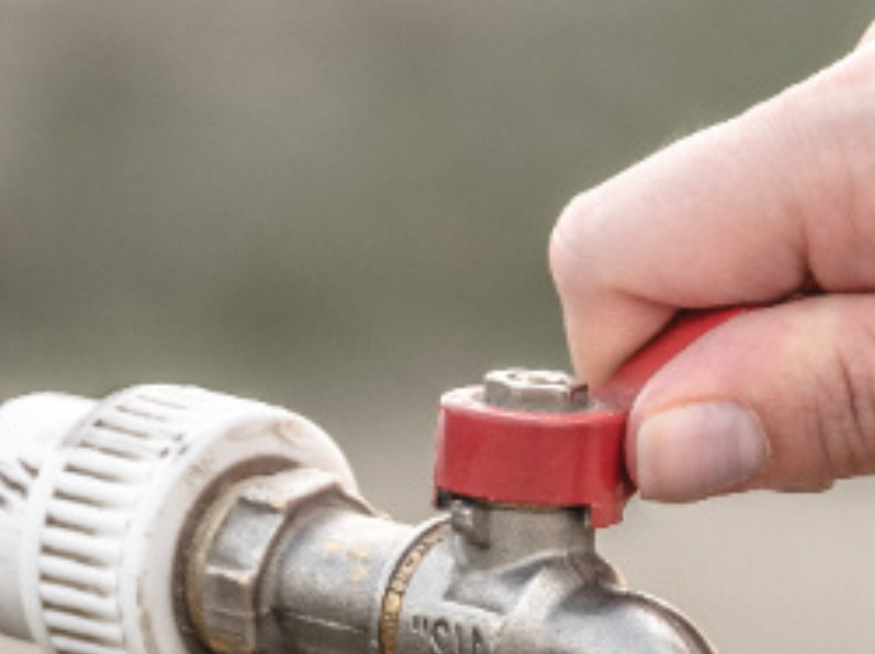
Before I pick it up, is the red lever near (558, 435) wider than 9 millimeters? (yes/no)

Yes

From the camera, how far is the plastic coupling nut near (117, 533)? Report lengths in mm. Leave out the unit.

603

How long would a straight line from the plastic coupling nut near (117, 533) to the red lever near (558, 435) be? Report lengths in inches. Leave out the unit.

2.2

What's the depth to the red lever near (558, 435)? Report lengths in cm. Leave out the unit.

58.9

